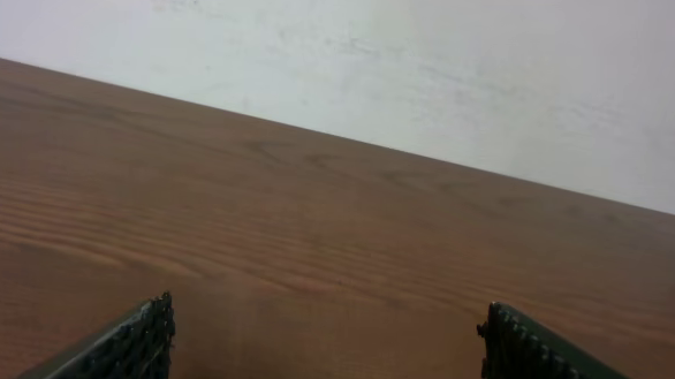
Prompt: I need to know which of pixel 635,13 and pixel 494,256 is farther from the camera. Tell me briefly.
Response: Pixel 635,13 is further away.

Prompt: Along the viewing direction, how far away is pixel 245,186? Tell me briefly.
Response: 432 millimetres from the camera.

Prompt: depth from camera for pixel 73,99
Tell me briefly.
Response: Depth: 484 millimetres.

Prompt: please estimate depth for pixel 62,345
Tell me briefly.
Response: Around 231 millimetres.

Prompt: Estimate the camera's range to pixel 192,139. Tell me briefly.
Response: Maybe 487 millimetres.

Prompt: If I'm looking through this camera, how far away is pixel 601,266? Tell me briefly.
Response: Close to 511 millimetres.

